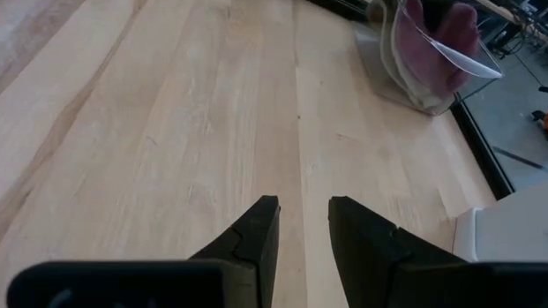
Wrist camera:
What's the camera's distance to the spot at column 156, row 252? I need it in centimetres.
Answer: 18.3
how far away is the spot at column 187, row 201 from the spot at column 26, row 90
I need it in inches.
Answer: 5.7
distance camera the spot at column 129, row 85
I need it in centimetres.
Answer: 24.9
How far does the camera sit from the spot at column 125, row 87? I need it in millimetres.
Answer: 247
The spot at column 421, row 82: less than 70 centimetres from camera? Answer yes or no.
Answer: Yes
